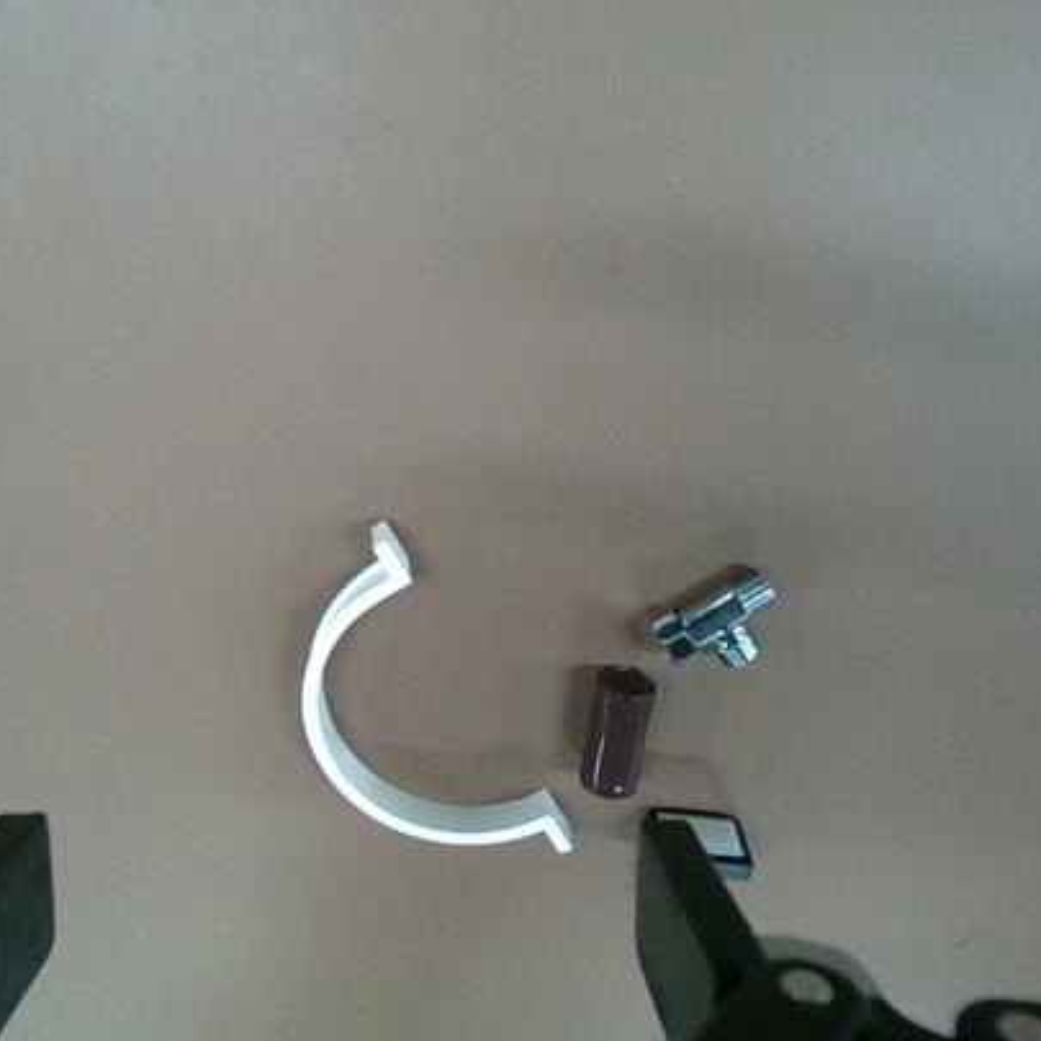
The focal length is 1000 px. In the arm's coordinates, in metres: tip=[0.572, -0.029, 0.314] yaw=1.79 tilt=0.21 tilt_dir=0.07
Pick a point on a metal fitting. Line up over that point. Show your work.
Metal fitting: pixel (710, 620)
Going straight down, the gripper lands at: (403, 430)
Gap right in the image ≈ 0.146 m
Gap up in the image ≈ -0.092 m
Image right, in the arm's axes = (cos(yaw), sin(yaw)) = (cos(1.79), sin(1.79)) = (-0.217, 0.976)
Image up, in the arm's axes = (-sin(yaw), cos(yaw)) = (-0.976, -0.217)
Move = gap right · image right + gap up · image up = 0.146 · (-0.217, 0.976) + (-0.092) · (-0.976, -0.217) = (0.058, 0.162) m
New position = tip + move = (0.572, -0.029) + (0.058, 0.162) = (0.630, 0.133) m
Distance to move = √(0.058² + 0.162²) = 0.172 m
Already lined up (within 0.02 m)? 0.172 ≥ 0.02, so no
